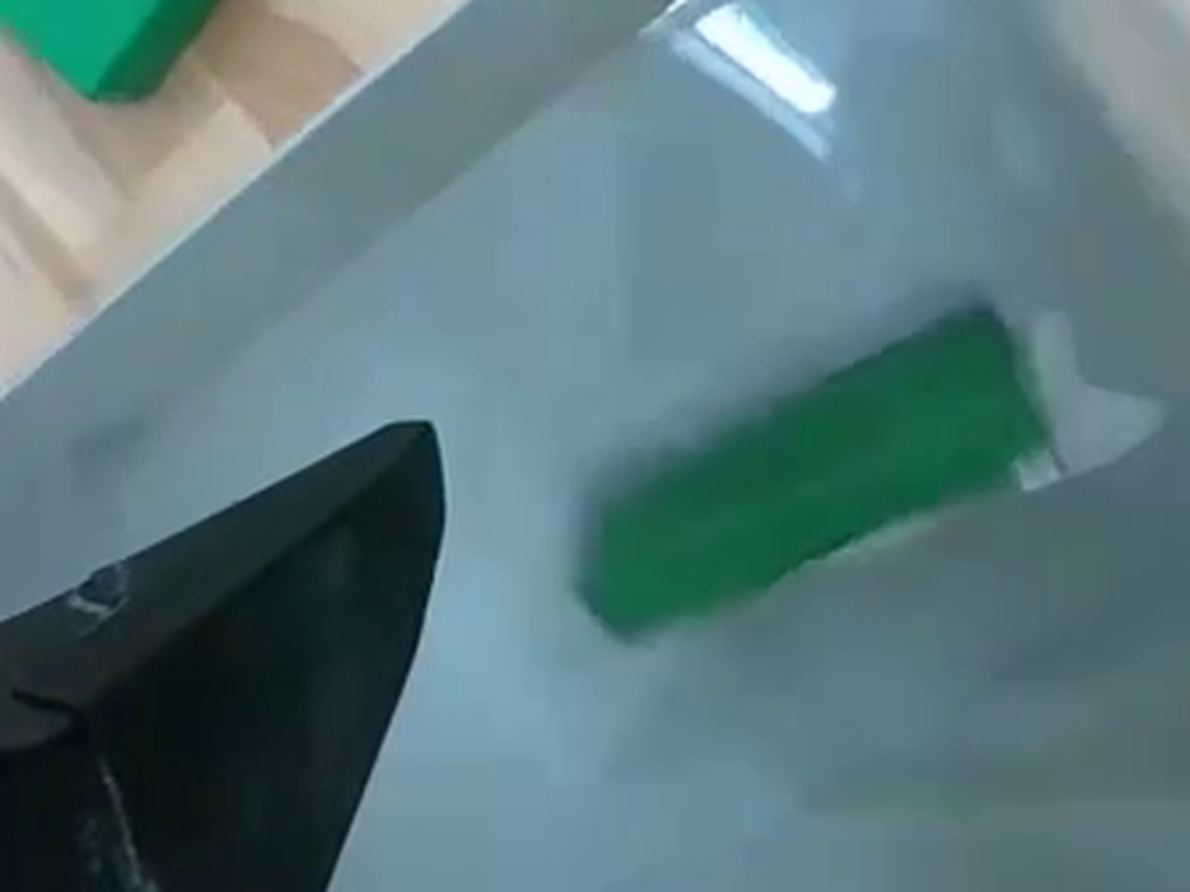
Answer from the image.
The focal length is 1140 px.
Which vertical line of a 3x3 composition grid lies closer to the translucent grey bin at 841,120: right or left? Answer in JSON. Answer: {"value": "right"}
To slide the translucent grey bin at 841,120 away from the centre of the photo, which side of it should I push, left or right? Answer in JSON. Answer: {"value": "left"}
